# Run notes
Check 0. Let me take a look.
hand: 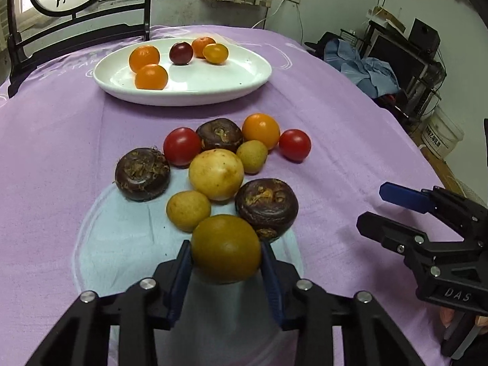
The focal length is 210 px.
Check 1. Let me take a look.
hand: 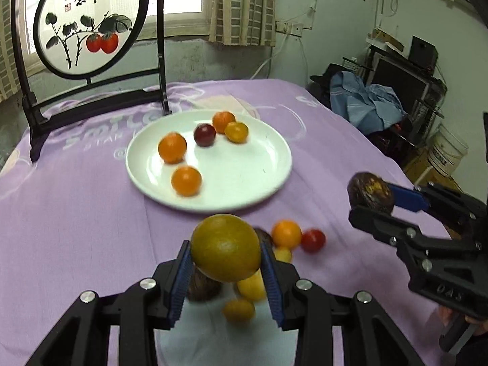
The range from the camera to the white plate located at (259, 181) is 0.298 meters.
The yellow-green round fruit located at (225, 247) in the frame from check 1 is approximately 0.037 meters in width.
